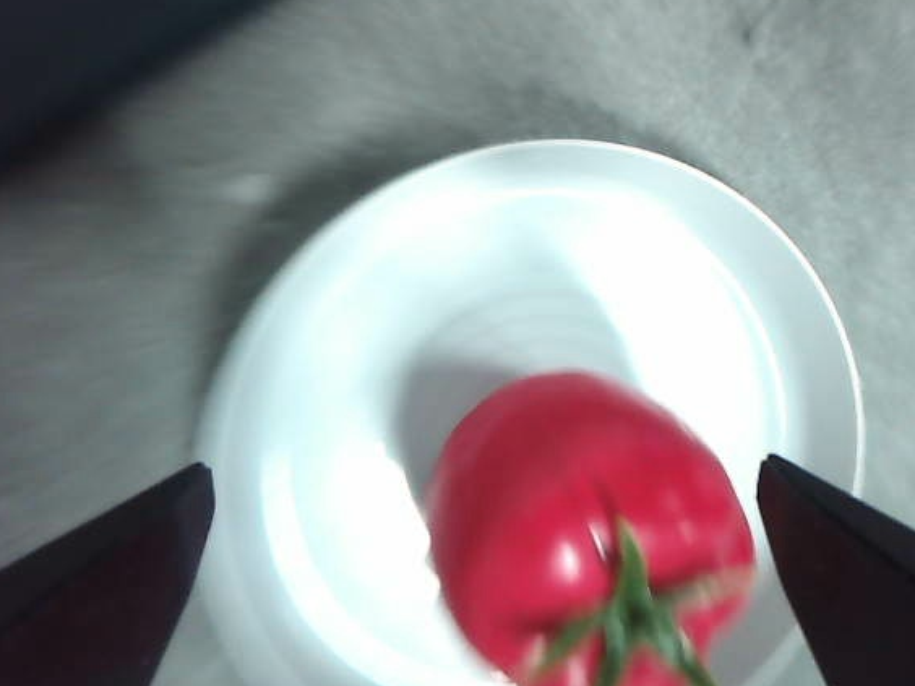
Prompt: In a straight line, how far is the tomato located at (591, 529) from the fingertips?
(A) 1.7 centimetres
(B) 0.9 centimetres
(C) 0.5 centimetres
(D) 3.1 centimetres
Response: (D) 3.1 centimetres

Prompt: How far must you still advance to be level with the plate located at (365, 237)?
(A) 7.9 centimetres
(B) 12.8 centimetres
Response: (A) 7.9 centimetres

Prompt: Across and up/down, how far is the plate located at (365, 237) from where the TCP is pointing?
(A) 3.3 centimetres to the right; 2.0 centimetres down
(B) 3.3 centimetres to the right; 2.0 centimetres up
(C) 3.3 centimetres to the left; 2.0 centimetres up
(D) 3.3 centimetres to the left; 2.0 centimetres down
Response: (C) 3.3 centimetres to the left; 2.0 centimetres up

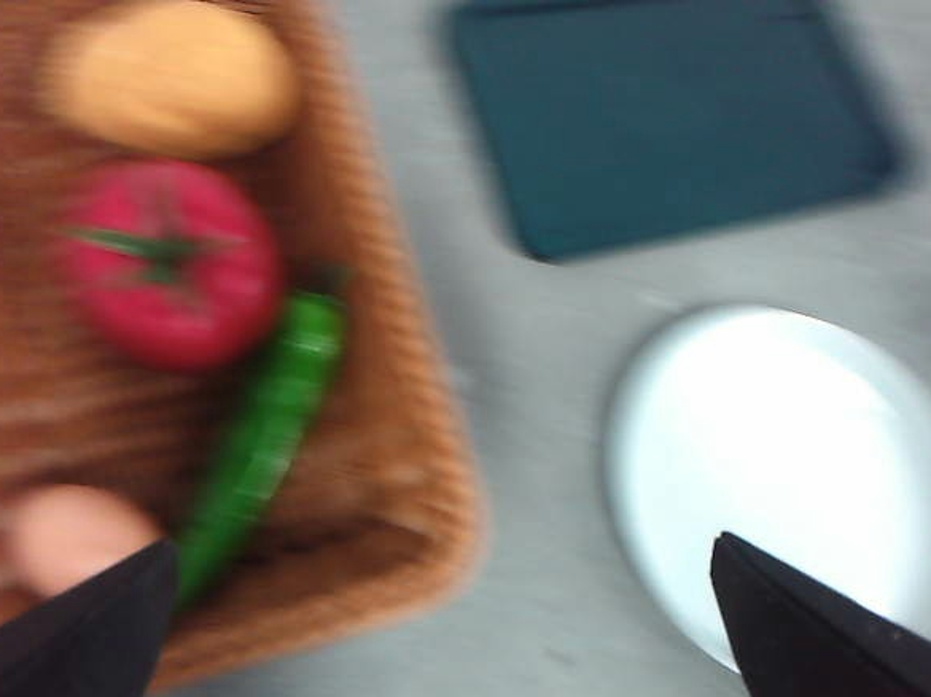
Prompt: In a straight line, how far is the egg from the fingertips?
(A) 19.9 centimetres
(B) 7.5 centimetres
(C) 12.2 centimetres
Response: (A) 19.9 centimetres

Prompt: How far must you still advance to be level with the green chili pepper?
(A) 16.5 centimetres
(B) 8.5 centimetres
(C) 2.3 centimetres
(D) 4.4 centimetres
Response: (A) 16.5 centimetres

Prompt: Across and up/down, how far is the tomato from where the TCP is pointing?
(A) 10.5 centimetres to the right; 1.7 centimetres up
(B) 10.5 centimetres to the left; 1.7 centimetres up
Response: (B) 10.5 centimetres to the left; 1.7 centimetres up

